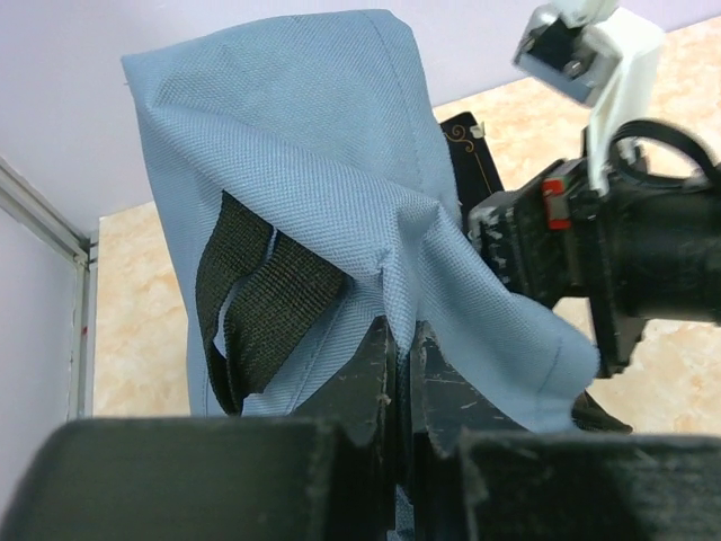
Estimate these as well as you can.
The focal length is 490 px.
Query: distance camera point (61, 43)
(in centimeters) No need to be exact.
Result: approximately 54 centimeters
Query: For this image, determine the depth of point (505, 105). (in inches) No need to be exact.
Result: approximately 27 inches
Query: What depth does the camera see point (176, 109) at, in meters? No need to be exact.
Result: approximately 0.16 meters
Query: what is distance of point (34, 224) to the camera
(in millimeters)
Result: approximately 662 millimeters
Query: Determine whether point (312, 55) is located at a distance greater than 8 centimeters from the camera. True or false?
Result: true
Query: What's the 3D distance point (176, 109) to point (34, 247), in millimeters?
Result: approximately 607 millimeters
